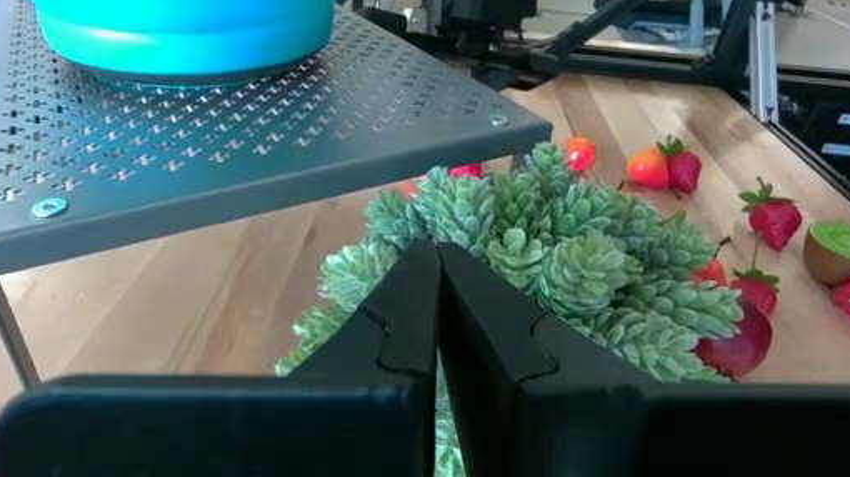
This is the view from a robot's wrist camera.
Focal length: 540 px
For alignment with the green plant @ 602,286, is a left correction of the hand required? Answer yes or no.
no
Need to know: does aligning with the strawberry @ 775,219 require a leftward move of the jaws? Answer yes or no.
no
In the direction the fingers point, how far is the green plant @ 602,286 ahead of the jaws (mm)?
28 mm
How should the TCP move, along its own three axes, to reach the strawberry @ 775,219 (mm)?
288 mm right, 111 mm down and 279 mm forward
